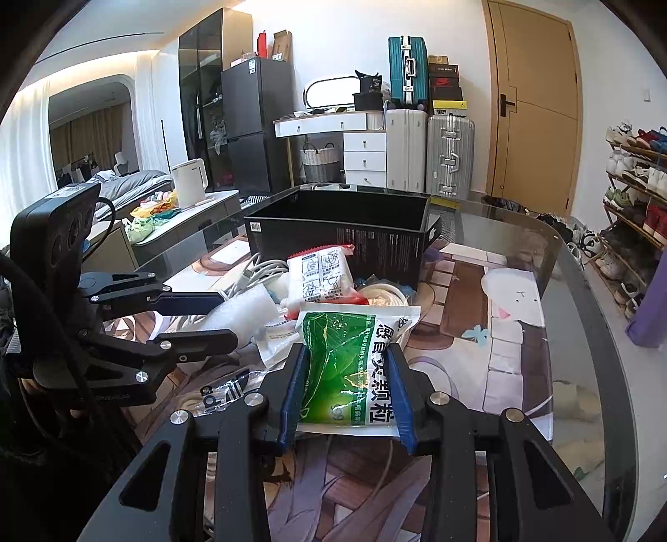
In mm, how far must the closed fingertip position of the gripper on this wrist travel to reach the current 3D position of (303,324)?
30

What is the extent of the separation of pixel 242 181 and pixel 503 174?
2.532 m

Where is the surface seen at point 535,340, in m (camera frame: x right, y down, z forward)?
(0.174, 0.047, 0.185)

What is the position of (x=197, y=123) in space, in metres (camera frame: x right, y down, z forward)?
(-1.681, -1.871, 2.069)

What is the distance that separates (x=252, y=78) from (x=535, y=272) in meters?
2.512

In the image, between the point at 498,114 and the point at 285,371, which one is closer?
the point at 285,371

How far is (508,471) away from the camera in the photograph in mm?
46

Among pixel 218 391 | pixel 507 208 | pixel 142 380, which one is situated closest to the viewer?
pixel 142 380

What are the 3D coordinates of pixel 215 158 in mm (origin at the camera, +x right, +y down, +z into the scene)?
(-1461, -1454, 2315)

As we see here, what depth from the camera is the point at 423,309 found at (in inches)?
9.13

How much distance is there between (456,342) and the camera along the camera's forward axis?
7.69 inches

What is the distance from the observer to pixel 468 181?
1607mm

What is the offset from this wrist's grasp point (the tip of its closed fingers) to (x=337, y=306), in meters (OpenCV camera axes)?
(-0.006, -0.027, 0.010)

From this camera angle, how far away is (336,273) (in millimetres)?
184

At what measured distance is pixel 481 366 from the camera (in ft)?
0.567

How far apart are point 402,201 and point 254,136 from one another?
2307mm

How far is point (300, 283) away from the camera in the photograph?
190 millimetres

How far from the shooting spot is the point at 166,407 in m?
0.144

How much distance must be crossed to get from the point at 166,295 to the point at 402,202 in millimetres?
253

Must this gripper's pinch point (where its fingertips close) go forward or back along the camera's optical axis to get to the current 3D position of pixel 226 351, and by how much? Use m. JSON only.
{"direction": "forward", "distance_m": 0.023}

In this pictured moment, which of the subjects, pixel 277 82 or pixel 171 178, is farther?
pixel 277 82

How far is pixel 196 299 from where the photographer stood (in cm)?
17.2

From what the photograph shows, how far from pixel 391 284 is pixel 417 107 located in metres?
1.898

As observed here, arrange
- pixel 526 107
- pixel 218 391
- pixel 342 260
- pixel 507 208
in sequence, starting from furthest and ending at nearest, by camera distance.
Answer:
1. pixel 526 107
2. pixel 507 208
3. pixel 342 260
4. pixel 218 391

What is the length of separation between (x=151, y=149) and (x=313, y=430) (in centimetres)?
395.6

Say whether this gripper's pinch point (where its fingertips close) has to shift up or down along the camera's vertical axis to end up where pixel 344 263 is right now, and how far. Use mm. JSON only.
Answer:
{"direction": "up", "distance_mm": 55}
